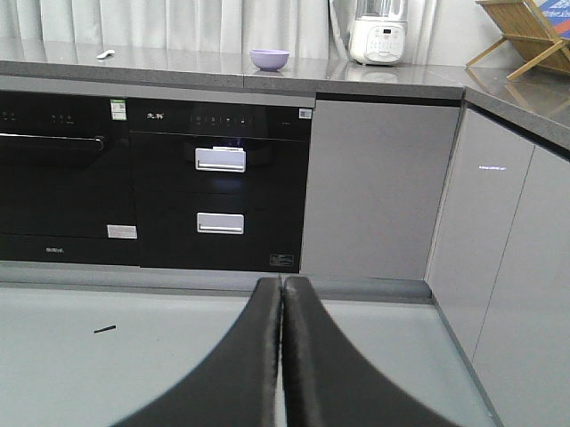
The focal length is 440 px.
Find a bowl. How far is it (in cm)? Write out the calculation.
Pixel: (270, 59)
Opposite edges: (251, 59), (287, 61)
Size in the image = sqrt((287 - 251)**2 + (61 - 59)**2) = 36 px
Real size ~ 11.7 cm
Depth = focal length * real size / size in the image = 440 * 11.7 / 36 = 143.0 cm
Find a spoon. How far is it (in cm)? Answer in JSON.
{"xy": [105, 54], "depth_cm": 150.9}
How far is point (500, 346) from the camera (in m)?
1.08
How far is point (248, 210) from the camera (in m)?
1.53
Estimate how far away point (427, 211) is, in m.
1.54
